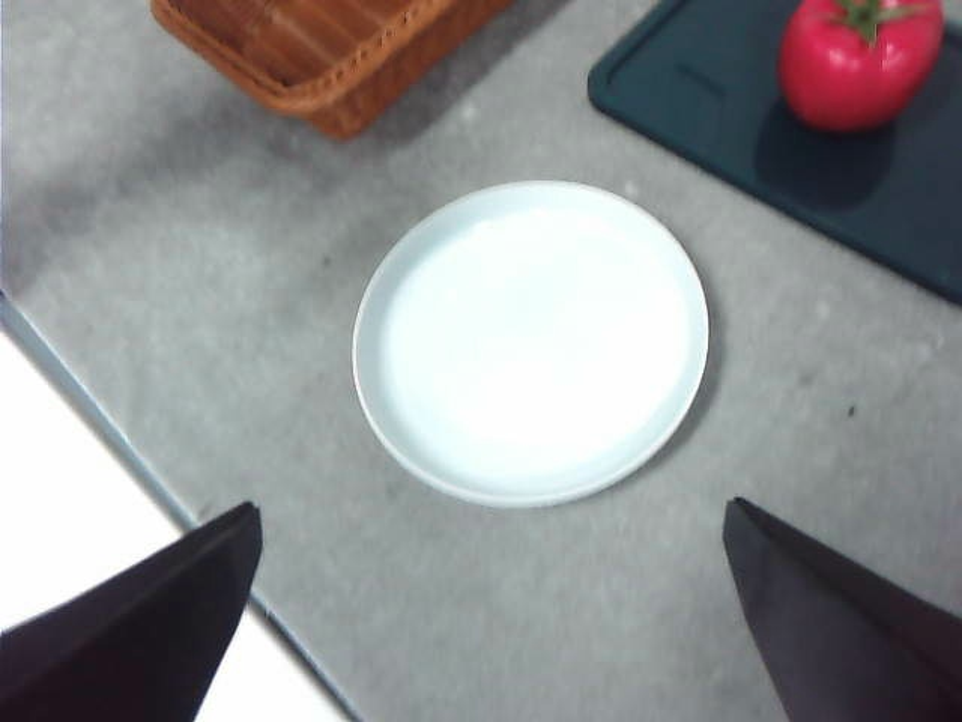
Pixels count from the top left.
**Question:** Hey, quick one: is the dark tray near [689, 78] or the white plate near [532, 327] farther from the gripper's fingertips?
**Answer:** dark tray

**Question:** Reply with right or left: which side of the white plate near [532, 327] is the tomato near [857, 59] on in the image?
**Answer:** right

**Question:** If the gripper moves 0.4 m straight forward, do its fingertips overshoot the position level with the tomato near [857, 59]?
**Answer:** Yes

**Question:** For reaching the tomato near [857, 59], does the white plate near [532, 327] go up or down in the picture?
**Answer:** up

